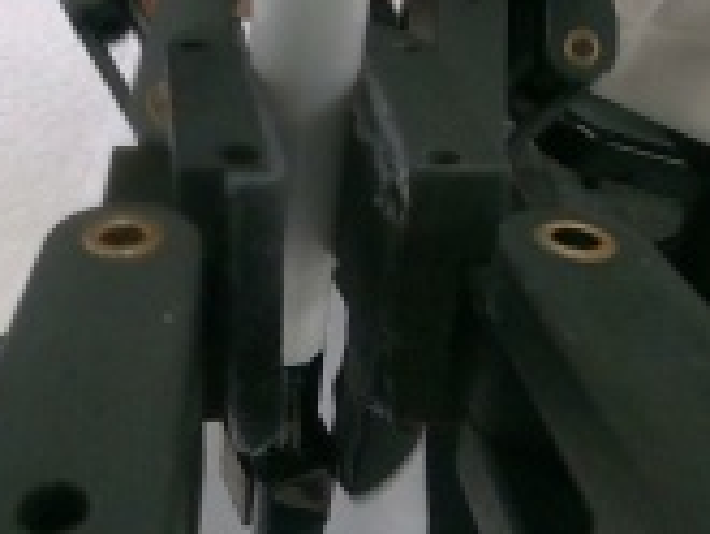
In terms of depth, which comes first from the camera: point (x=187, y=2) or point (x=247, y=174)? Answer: point (x=247, y=174)
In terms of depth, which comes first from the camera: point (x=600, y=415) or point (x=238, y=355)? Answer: point (x=600, y=415)
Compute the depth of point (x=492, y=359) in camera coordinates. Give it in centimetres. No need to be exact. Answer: 8
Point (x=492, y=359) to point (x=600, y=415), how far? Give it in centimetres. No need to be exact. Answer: 2
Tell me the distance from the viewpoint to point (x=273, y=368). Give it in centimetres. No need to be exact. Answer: 9
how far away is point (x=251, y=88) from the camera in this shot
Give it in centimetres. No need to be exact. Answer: 9
